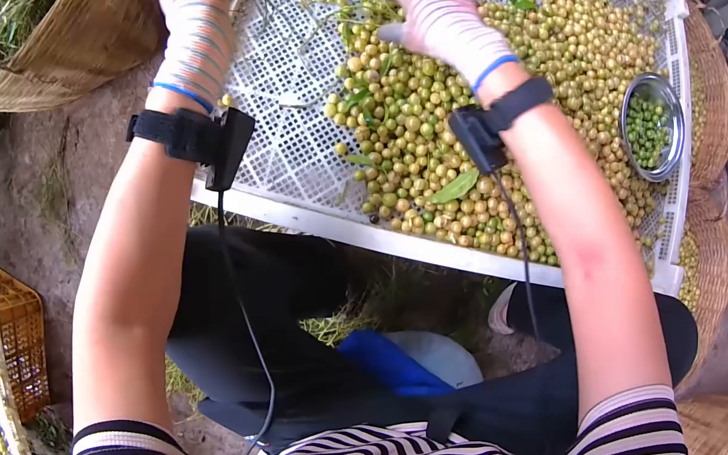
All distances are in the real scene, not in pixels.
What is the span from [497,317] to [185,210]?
2.134 feet

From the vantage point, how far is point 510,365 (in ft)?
2.681

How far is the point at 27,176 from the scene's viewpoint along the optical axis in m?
0.693

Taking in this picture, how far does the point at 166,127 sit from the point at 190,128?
0.055 ft

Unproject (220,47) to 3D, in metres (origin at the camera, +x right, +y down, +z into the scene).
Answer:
(-0.109, -0.135, 0.243)

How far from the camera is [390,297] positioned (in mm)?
715

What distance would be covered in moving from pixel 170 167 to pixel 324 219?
20.6 centimetres

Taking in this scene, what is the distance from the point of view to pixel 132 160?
21.9cm

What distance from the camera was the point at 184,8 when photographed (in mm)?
217

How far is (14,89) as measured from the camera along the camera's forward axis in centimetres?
36.0

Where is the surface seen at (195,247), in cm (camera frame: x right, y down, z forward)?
(-13.3, 2.0, 27.6)

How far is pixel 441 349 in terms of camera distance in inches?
23.19

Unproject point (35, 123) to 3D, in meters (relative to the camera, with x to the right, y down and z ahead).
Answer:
(-0.899, -0.242, 0.687)

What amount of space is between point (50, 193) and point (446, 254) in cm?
93.5

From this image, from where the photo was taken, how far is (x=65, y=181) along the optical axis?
71.6 cm

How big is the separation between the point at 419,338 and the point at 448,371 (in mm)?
87

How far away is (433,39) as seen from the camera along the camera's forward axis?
1.014 ft
